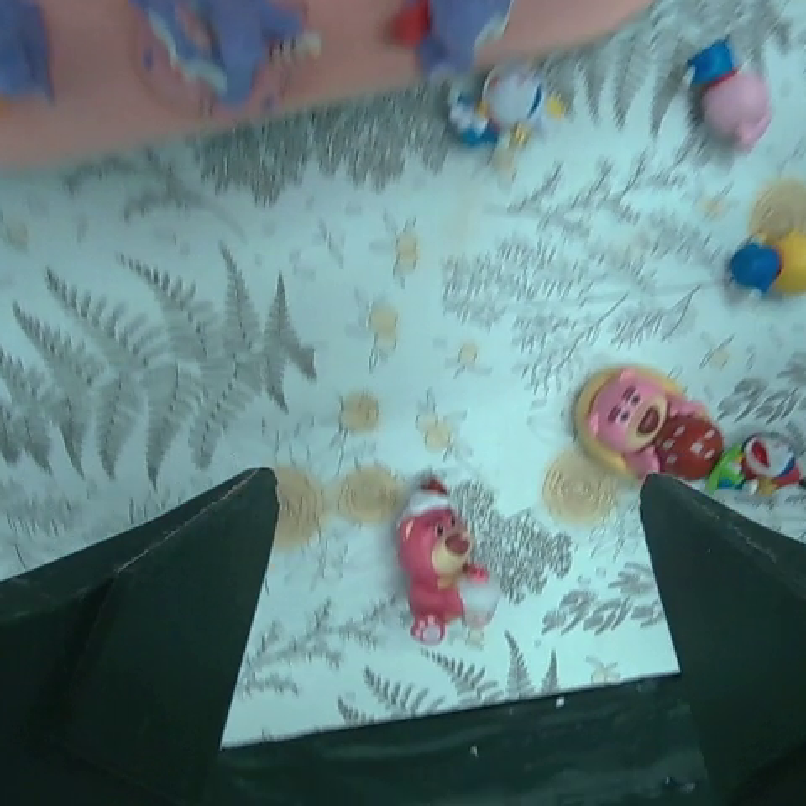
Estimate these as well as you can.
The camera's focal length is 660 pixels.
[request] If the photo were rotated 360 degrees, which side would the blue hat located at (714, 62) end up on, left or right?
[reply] right
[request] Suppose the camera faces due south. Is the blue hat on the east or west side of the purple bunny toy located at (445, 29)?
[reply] west
